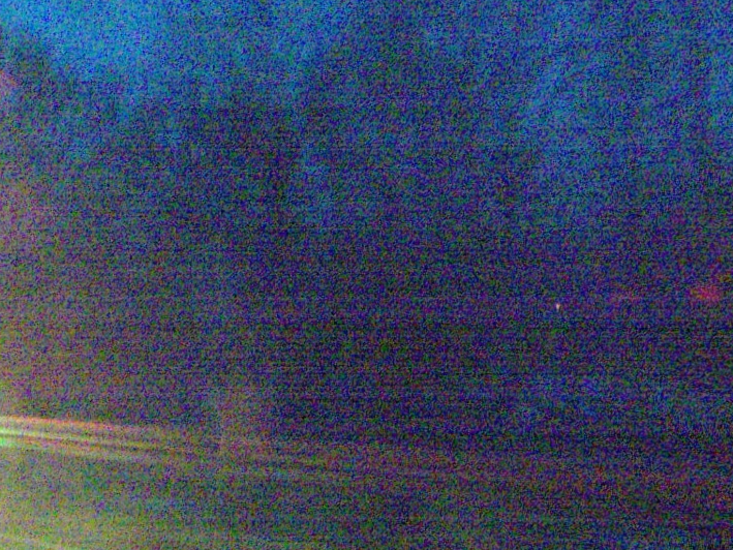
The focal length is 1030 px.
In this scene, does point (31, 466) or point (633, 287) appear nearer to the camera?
point (31, 466)

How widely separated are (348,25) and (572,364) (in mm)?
47755

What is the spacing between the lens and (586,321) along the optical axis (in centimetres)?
4875

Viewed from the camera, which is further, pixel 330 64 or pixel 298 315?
pixel 298 315

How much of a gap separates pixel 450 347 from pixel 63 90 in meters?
33.9

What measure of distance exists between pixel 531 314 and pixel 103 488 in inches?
1635

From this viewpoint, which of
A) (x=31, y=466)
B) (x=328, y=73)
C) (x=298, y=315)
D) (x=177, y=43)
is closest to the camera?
(x=328, y=73)

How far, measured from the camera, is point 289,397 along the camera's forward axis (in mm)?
54582

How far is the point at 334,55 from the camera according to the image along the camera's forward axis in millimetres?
1687

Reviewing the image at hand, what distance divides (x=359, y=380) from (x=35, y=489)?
18337 mm

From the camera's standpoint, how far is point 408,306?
123 feet

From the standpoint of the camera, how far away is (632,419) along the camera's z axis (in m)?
52.7

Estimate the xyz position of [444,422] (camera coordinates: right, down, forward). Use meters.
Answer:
(2.38, 4.50, 32.45)

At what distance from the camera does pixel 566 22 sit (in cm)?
120

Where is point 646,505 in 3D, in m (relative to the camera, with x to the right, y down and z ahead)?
(13.71, 11.06, 51.88)

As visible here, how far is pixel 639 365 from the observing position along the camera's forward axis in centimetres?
5327

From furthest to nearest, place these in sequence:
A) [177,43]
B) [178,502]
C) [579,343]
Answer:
[579,343], [178,502], [177,43]

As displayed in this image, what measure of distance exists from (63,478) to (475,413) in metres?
24.1

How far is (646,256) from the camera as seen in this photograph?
2121 inches

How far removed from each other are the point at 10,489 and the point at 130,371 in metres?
26.4

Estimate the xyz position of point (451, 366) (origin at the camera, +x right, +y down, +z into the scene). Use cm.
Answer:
(291, 313, 3632)

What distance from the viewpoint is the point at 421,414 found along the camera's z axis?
37.4 metres

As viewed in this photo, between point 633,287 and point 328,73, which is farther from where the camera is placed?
point 633,287
